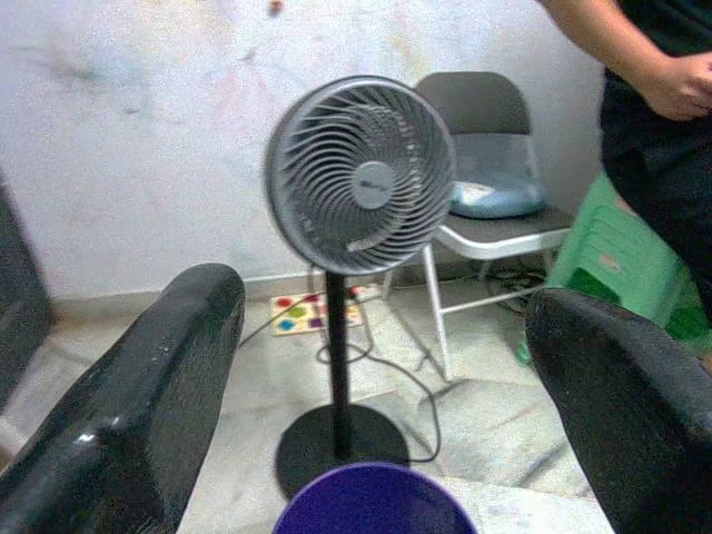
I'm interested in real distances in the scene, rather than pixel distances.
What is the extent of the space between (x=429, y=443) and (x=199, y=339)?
104.1 cm

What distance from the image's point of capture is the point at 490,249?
3.532ft

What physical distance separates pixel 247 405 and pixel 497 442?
2.008 feet

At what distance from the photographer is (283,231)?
0.616 m

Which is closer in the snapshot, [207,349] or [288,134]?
[207,349]

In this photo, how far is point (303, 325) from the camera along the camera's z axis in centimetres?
140.0

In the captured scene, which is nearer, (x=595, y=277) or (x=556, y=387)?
(x=556, y=387)

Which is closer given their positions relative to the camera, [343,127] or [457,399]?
[343,127]

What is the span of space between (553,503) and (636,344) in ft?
3.353

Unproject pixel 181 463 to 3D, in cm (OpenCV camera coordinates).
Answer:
(-2.8, 3.0, 6.9)

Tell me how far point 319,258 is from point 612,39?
2.106 feet

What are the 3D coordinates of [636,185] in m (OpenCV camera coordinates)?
(0.526, -0.158, 0.848)

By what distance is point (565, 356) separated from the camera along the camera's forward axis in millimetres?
86

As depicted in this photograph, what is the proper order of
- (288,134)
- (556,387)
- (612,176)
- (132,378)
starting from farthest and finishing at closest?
(612,176) > (288,134) > (556,387) > (132,378)

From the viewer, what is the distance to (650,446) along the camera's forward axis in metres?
0.063

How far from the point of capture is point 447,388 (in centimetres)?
116.2

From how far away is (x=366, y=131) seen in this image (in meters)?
0.618

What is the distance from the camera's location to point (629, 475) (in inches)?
2.68

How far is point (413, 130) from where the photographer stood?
64.0cm

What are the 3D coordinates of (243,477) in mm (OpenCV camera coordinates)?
(-251, 449, 958)

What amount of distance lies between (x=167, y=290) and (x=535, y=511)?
3.348 feet

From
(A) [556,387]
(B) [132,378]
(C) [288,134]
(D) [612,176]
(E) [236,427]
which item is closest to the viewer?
(B) [132,378]

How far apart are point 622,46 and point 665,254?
0.387m
